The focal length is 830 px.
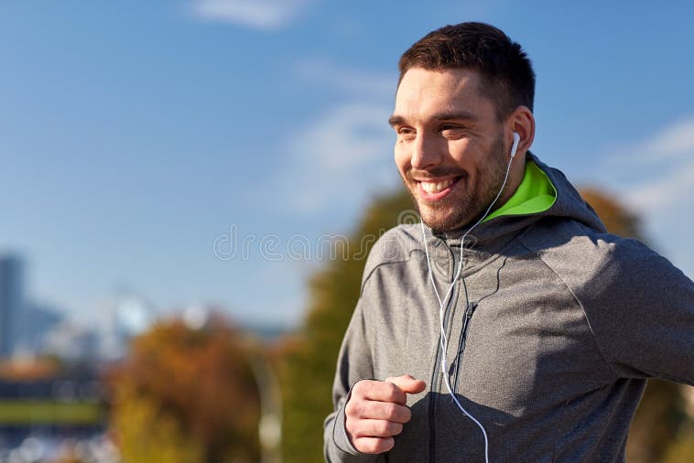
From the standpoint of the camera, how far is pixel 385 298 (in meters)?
2.46

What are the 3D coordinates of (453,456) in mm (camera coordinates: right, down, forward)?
(271, 571, 2096)

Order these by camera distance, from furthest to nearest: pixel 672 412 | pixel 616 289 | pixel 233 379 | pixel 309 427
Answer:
pixel 233 379, pixel 672 412, pixel 309 427, pixel 616 289

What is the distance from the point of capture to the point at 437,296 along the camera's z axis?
2.28 metres

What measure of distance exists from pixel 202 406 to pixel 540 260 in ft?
139

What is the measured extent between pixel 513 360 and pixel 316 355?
19.7 m

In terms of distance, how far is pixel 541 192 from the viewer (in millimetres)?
2269

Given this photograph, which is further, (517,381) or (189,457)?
(189,457)

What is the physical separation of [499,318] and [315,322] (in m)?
19.8

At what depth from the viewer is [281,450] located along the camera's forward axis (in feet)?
72.8

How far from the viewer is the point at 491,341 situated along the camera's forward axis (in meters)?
2.13

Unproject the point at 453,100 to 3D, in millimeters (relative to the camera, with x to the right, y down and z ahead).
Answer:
(271, -334, 2097)

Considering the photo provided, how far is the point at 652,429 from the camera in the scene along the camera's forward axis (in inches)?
1077

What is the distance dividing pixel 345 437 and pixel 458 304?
0.46 meters

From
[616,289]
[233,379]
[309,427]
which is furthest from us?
[233,379]

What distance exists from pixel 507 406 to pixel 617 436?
0.32 m

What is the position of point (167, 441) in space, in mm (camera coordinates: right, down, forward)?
(-5533, 6464, 25416)

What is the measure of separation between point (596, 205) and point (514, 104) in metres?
26.4

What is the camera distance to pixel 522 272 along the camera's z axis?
2148mm

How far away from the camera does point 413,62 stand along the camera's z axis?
219cm

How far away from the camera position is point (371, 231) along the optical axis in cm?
2073

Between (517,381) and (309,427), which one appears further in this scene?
(309,427)

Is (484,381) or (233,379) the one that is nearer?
(484,381)
